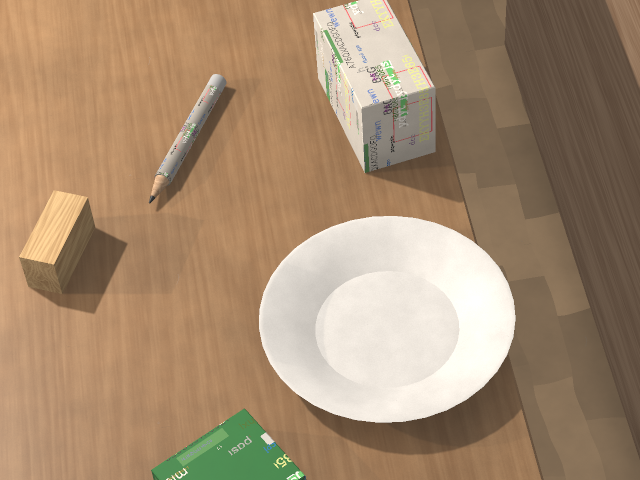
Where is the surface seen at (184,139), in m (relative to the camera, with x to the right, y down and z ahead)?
(-0.111, -0.082, 1.372)

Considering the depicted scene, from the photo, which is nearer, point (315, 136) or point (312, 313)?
point (312, 313)

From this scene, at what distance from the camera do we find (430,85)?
1.31m

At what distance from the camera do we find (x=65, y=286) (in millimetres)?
1299

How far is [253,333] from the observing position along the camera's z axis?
1262mm

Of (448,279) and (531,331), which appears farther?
(531,331)

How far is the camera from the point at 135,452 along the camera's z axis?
3.942ft

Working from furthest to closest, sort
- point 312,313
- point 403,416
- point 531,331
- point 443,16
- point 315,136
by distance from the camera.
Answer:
point 443,16
point 531,331
point 315,136
point 312,313
point 403,416

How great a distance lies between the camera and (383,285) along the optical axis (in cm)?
127.9

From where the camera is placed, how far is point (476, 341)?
123.4cm

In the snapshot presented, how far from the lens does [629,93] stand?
6.122 ft

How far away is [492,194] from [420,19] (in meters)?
0.37

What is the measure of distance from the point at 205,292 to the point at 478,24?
4.602 ft

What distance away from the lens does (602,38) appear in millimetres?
1950

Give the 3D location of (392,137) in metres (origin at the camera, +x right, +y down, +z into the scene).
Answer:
(0.058, -0.081, 1.335)

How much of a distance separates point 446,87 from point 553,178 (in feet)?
0.84

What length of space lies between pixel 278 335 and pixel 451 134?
49.56 inches
